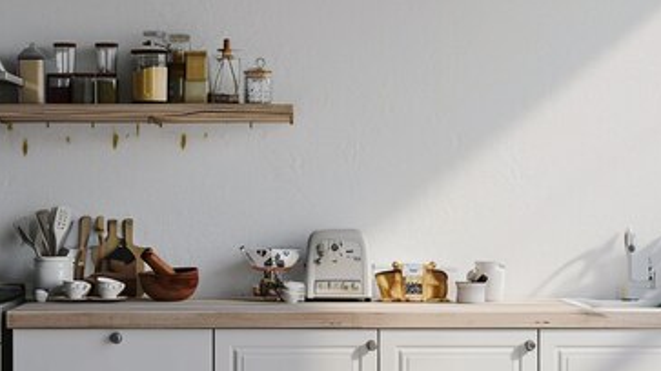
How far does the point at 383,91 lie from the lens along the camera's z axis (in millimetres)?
5026

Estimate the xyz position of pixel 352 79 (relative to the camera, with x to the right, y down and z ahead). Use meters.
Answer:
(0.09, -0.44, 5.02)

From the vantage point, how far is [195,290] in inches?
195

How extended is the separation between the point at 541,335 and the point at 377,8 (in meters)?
1.51

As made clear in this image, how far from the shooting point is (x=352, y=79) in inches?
198

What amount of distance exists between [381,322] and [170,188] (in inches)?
45.0

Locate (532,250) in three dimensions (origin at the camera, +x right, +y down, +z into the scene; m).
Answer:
(0.83, 0.27, 5.03)

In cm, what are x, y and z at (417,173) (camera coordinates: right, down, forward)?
(36, -5, 502)

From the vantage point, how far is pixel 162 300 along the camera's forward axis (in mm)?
4788

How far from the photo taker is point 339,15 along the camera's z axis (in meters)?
5.03

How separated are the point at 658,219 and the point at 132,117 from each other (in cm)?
218

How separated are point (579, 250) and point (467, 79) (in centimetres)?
84

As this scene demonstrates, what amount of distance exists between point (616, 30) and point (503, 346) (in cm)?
147

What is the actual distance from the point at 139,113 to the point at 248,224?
0.66 meters

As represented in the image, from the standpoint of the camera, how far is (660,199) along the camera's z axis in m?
5.06

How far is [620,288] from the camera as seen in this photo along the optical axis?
5032mm

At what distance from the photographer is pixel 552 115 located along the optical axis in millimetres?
5042

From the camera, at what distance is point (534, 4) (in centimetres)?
505
